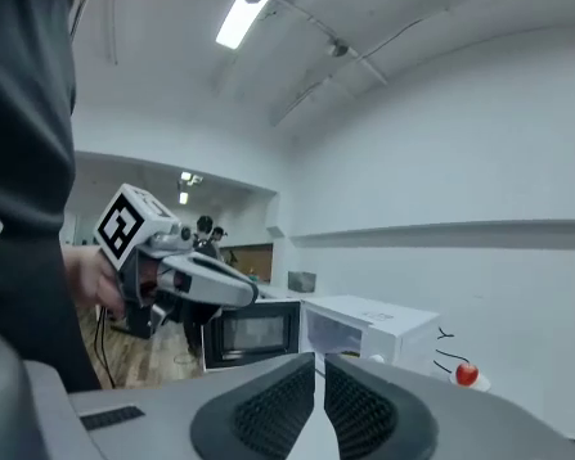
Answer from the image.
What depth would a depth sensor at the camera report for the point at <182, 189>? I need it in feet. Approximately 16.7 feet.
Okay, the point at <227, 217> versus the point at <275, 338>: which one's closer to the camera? The point at <275, 338>.
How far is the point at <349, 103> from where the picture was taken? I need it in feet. Approximately 7.3 feet.
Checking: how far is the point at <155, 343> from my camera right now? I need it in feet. Approximately 7.3 feet.
